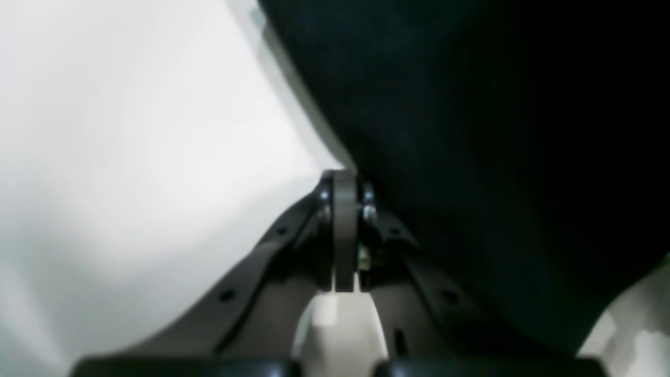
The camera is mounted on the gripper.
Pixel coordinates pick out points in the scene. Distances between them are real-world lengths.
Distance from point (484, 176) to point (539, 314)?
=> Around 70 millimeters
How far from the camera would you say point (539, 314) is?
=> Around 130 millimeters
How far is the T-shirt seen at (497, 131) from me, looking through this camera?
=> Around 122 millimeters
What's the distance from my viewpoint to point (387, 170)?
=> Around 124 millimeters
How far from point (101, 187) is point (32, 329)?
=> Around 62 millimeters
